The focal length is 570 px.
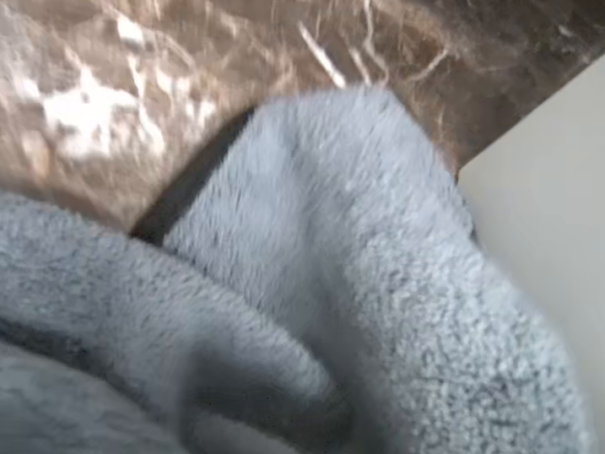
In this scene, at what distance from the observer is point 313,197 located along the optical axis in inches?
6.03

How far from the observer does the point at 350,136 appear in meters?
0.161

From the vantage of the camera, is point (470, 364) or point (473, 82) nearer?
point (470, 364)

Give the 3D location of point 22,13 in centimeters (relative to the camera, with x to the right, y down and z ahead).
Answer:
(-8.1, -5.7, 16.3)

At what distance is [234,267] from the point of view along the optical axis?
0.148m

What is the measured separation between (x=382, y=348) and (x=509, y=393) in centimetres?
2.6

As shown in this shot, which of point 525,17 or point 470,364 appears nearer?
point 470,364

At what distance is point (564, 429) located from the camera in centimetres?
11.1

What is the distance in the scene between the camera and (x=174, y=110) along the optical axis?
0.174 meters

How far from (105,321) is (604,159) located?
0.138m

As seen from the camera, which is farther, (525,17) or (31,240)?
(525,17)

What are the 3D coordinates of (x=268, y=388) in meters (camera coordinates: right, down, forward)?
(-0.008, 0.035, 0.128)

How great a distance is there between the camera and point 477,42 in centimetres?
28.2

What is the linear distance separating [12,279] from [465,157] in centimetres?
17.9

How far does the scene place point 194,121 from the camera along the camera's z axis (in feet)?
0.577

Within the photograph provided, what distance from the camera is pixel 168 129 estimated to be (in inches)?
6.68

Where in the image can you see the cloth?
(73, 451)

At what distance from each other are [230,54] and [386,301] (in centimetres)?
10.7
